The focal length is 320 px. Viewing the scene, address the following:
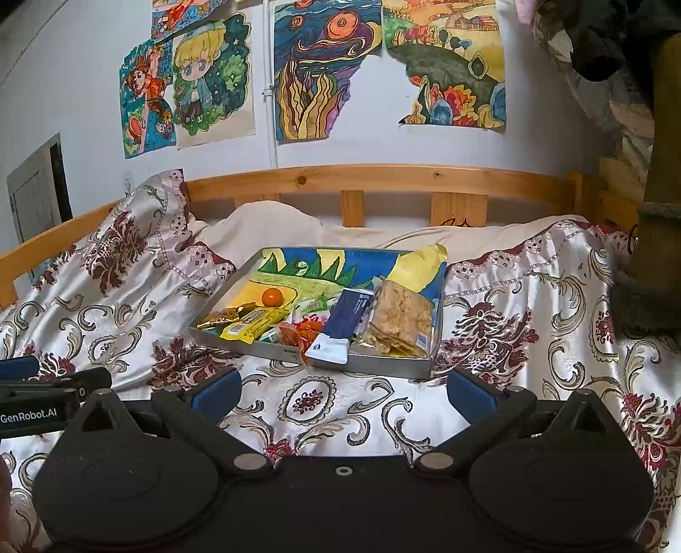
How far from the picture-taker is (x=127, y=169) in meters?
0.800

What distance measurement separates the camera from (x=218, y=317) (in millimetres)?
443

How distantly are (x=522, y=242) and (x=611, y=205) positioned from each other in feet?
0.762

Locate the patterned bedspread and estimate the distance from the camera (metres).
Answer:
[324,409], 0.323 metres

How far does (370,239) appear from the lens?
2.002ft

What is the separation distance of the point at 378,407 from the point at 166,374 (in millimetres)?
285

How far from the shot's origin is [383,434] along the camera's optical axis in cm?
26.3

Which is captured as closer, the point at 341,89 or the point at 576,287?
the point at 576,287

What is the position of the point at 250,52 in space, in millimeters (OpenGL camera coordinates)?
(-226, 584, -584)

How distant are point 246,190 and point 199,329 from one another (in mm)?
393

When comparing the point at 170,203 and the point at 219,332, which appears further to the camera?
the point at 170,203

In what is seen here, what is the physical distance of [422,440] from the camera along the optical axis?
25.1 cm

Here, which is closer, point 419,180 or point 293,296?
point 293,296

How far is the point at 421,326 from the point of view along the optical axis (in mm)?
382

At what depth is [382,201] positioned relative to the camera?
0.658 meters

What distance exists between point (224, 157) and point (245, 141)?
0.075 m

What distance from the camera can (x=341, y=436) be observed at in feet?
0.888

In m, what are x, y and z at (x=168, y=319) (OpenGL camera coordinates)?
(-0.268, -0.039, -0.434)
